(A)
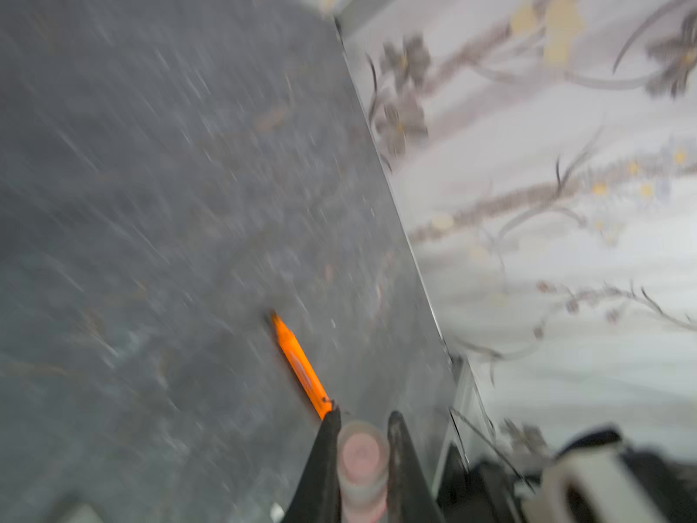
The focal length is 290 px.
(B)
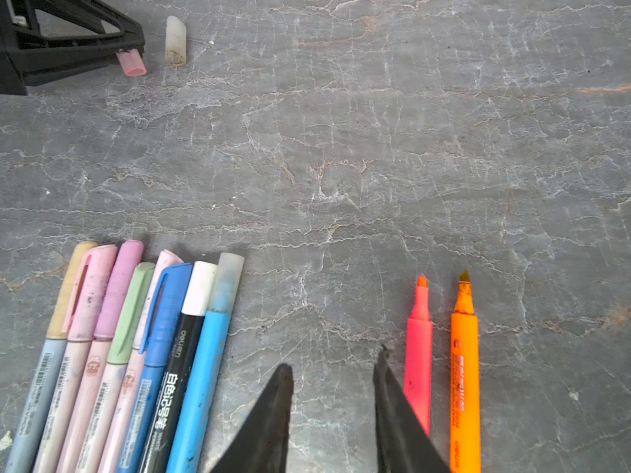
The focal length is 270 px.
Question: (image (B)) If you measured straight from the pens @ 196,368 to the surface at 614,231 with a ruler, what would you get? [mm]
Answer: It comes to 298 millimeters.

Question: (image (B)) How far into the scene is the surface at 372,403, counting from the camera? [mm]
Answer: The surface at 372,403 sits about 166 millimeters away.

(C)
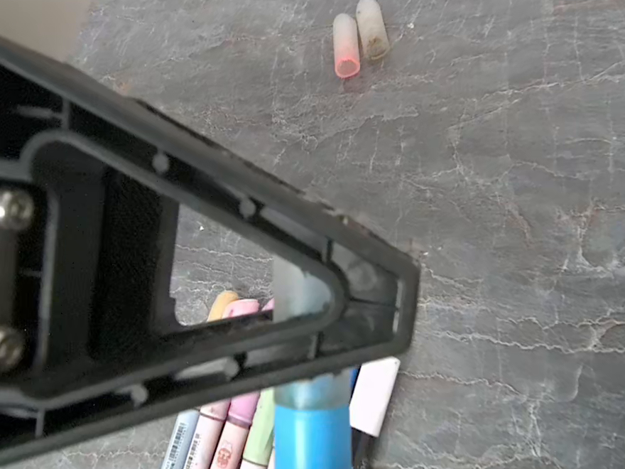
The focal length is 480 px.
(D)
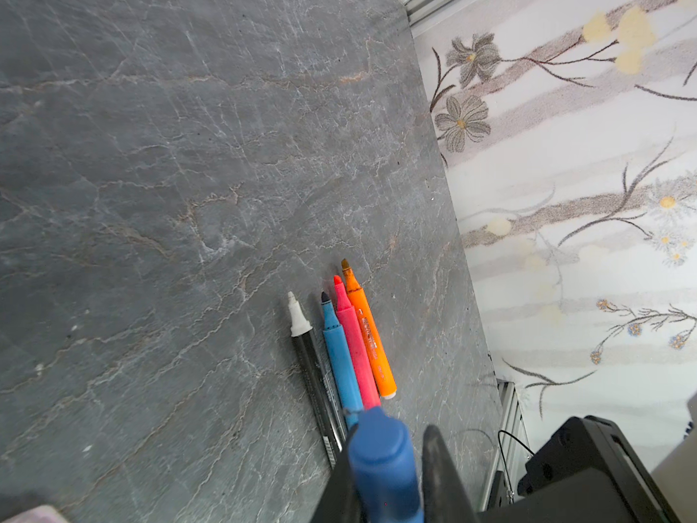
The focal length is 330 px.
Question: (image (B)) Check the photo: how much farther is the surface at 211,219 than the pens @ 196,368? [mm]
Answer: That's about 40 millimeters.

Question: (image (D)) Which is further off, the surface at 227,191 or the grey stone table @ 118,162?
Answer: The surface at 227,191.

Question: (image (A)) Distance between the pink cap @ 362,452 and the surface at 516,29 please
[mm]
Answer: Roughly 603 millimeters.

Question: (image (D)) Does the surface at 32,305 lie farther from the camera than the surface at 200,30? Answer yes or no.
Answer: No.

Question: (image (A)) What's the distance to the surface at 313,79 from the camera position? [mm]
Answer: 416 millimeters.

